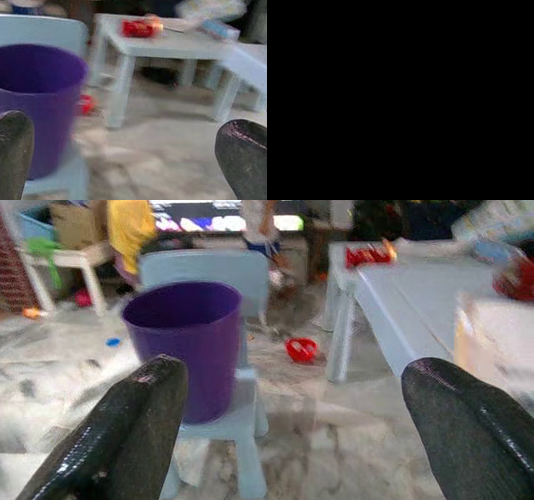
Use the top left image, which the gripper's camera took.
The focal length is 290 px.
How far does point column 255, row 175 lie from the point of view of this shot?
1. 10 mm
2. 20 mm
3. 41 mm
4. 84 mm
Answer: 4. 84 mm
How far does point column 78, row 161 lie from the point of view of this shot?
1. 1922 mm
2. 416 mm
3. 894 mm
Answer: 3. 894 mm
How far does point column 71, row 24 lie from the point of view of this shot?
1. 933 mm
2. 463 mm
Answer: 1. 933 mm
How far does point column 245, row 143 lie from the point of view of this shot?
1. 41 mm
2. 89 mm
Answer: 2. 89 mm
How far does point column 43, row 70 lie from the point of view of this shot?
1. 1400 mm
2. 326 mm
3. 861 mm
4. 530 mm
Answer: 3. 861 mm
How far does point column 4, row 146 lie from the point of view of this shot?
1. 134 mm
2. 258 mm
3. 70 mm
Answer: 3. 70 mm
